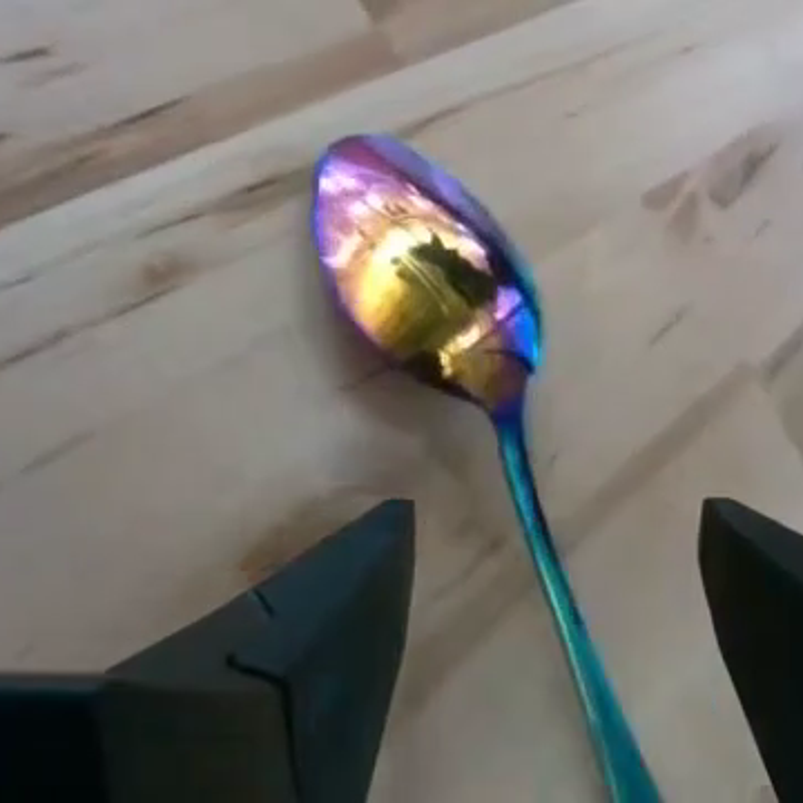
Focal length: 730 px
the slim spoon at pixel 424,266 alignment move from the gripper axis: left: 2.2 cm, up: 3.7 cm
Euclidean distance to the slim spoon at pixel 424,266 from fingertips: 4.7 cm
